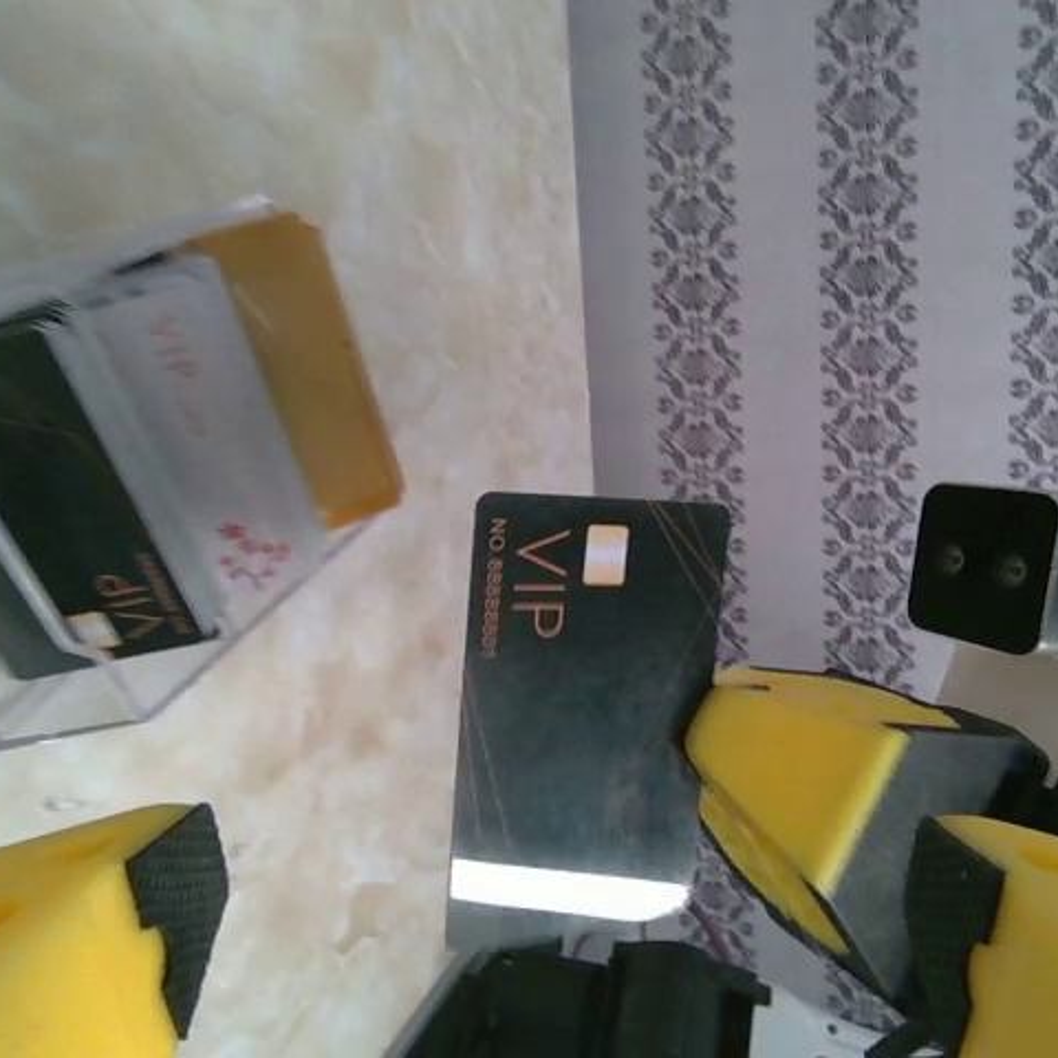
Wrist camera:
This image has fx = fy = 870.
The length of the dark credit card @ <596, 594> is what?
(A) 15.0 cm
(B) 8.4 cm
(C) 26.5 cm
B
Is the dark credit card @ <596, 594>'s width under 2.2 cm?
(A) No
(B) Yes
A
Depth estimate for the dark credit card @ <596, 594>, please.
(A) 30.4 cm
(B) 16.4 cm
B
